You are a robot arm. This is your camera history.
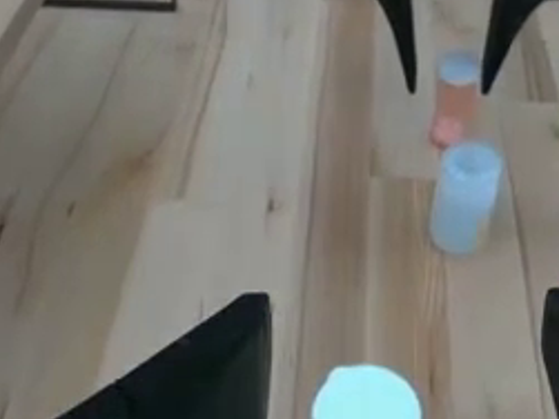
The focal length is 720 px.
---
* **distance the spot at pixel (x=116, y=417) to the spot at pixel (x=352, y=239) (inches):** 14.0
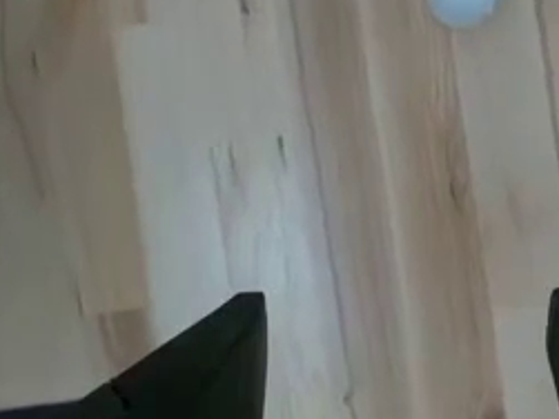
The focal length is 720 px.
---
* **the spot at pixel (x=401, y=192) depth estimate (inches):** 14.4
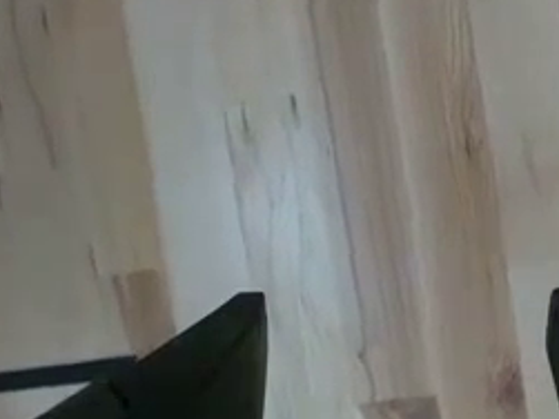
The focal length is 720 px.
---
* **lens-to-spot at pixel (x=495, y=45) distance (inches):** 13.8
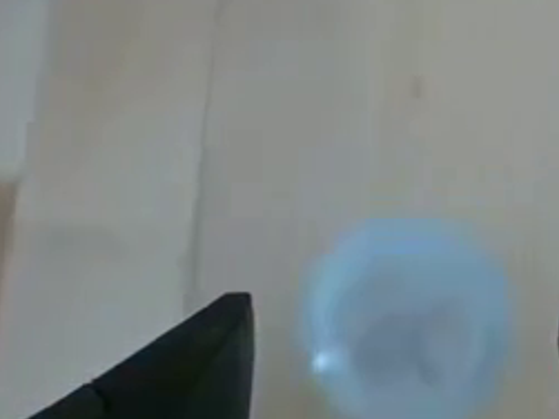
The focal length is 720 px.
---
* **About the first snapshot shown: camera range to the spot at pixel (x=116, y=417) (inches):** 2.7
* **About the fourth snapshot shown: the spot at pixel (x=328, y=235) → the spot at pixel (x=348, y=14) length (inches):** 2.2
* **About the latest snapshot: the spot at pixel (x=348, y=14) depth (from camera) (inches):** 7.0
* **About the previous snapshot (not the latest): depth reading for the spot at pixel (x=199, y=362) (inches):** 3.2
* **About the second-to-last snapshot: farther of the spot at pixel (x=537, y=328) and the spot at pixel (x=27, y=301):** spot at pixel (x=27, y=301)
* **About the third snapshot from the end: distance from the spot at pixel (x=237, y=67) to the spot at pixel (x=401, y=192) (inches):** 4.3
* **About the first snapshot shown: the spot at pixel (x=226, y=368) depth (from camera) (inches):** 3.1
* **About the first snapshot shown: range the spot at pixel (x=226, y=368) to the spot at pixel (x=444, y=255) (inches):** 13.5
